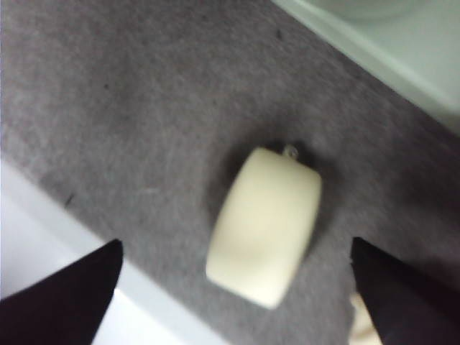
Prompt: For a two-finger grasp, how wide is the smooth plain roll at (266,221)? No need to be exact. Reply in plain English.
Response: Measured across, the smooth plain roll at (266,221) comes to 4 centimeters.

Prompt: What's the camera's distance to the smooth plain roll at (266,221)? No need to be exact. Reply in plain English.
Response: The smooth plain roll at (266,221) appears at a camera distance of 12 centimeters.

